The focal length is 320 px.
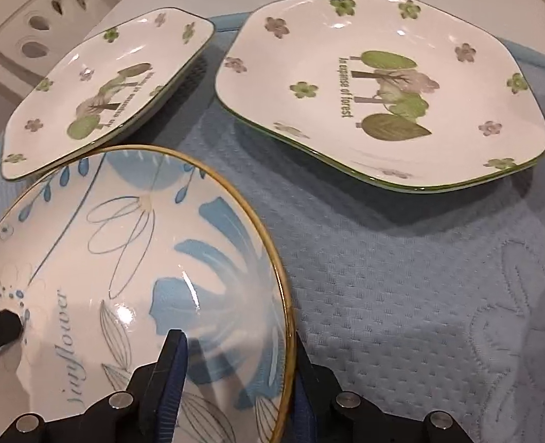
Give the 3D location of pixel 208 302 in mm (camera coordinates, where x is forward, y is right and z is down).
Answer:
(125, -26, 33)

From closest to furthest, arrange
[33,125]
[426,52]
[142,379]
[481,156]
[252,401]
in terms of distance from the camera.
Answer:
1. [142,379]
2. [252,401]
3. [481,156]
4. [426,52]
5. [33,125]

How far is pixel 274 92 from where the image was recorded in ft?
0.56

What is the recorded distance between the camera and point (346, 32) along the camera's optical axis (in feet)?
0.64

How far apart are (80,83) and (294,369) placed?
28.6cm

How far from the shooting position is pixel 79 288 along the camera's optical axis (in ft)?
0.45

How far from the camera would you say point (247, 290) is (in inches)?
4.73

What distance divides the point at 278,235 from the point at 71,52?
0.883 ft

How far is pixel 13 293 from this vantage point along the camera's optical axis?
0.456ft

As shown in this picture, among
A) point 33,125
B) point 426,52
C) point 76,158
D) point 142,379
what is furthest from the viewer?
point 33,125

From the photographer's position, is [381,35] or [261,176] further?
[381,35]

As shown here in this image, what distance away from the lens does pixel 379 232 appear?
13.1 cm

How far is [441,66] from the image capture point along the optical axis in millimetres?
171

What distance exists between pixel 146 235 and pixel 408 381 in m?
0.13

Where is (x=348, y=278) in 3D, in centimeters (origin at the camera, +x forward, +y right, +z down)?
(12.4, 3.1, 2.2)

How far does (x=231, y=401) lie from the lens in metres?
0.10

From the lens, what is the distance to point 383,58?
181 millimetres

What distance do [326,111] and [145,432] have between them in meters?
0.17

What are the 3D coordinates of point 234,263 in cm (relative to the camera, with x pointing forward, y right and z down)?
(12.6, -1.5, 1.7)

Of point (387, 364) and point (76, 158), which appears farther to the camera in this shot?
point (76, 158)

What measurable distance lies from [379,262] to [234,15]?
0.24 meters

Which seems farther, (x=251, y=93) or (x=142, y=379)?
(x=251, y=93)

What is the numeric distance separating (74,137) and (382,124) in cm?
20.6
